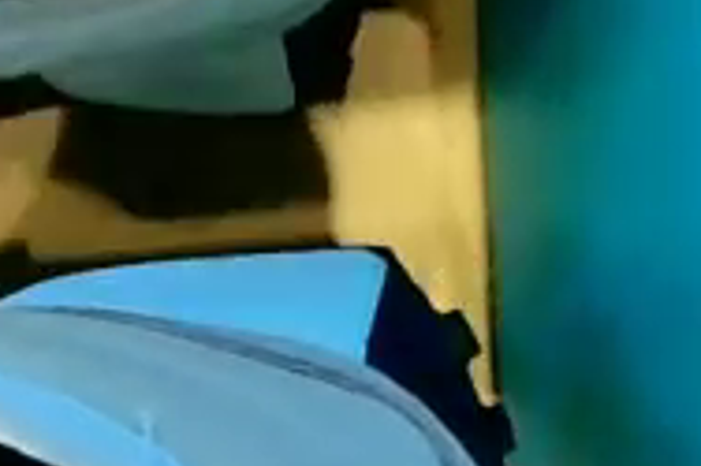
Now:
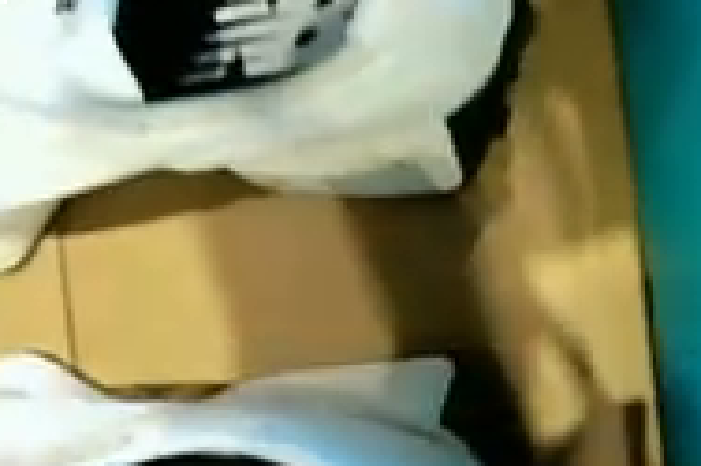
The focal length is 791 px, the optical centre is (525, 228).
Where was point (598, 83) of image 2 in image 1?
[454, 9]
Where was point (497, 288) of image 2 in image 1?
[316, 222]
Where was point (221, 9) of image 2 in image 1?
out of view
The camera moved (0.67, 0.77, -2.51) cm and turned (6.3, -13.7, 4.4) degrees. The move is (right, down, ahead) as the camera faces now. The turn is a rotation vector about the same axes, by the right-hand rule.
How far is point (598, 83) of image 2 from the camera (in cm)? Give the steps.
In image 1: (454, 9)
Lens distortion: too large to triangulate
Depth by eye: about 27.3 cm
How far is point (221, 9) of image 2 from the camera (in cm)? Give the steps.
In image 1: out of view, so can't triangulate
Depth by eye: about 22.3 cm
